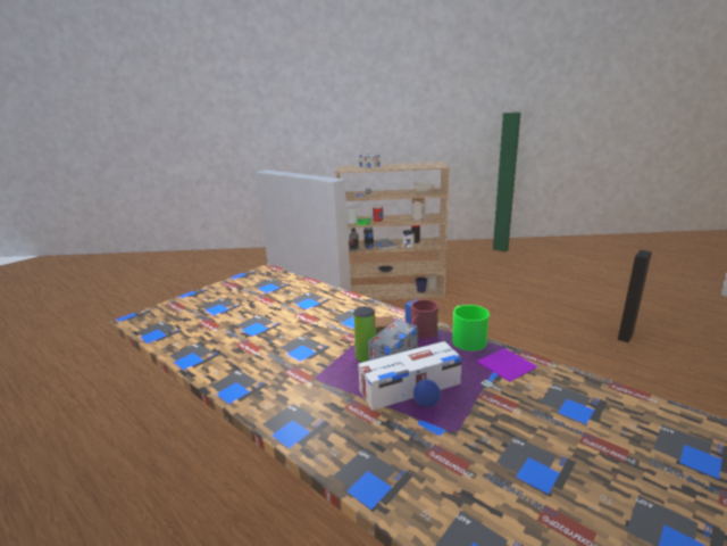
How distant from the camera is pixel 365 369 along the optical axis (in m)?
0.91

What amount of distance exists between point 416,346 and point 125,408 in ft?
5.27

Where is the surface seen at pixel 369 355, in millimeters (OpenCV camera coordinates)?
(15, 197, 1023)

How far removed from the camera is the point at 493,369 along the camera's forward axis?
3.297 ft

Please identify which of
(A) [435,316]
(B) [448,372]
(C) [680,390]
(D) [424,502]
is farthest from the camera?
(C) [680,390]

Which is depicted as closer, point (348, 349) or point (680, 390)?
point (348, 349)

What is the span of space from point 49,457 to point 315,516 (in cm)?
115.1

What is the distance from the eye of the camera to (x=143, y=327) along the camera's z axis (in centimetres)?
127.7

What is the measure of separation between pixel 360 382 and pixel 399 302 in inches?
78.02

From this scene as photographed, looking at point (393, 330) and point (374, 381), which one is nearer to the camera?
point (374, 381)

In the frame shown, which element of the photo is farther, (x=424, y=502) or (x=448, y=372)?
(x=448, y=372)

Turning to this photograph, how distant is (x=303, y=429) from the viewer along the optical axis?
33.56 inches

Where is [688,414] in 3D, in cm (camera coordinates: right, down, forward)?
(64.3, 27.9, 84.5)

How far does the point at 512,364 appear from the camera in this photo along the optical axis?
101.8 cm

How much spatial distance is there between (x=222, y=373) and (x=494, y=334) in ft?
5.90

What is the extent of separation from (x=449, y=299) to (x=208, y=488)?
1867 mm

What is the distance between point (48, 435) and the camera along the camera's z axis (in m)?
1.85

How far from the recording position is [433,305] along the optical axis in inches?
46.20

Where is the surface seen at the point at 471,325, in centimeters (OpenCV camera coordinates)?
(26.8, 13.1, 105.7)

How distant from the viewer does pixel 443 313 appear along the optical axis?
2728mm

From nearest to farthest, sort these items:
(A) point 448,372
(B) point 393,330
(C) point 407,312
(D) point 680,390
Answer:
(A) point 448,372
(B) point 393,330
(C) point 407,312
(D) point 680,390

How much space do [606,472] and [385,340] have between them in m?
0.49

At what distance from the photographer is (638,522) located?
0.64m
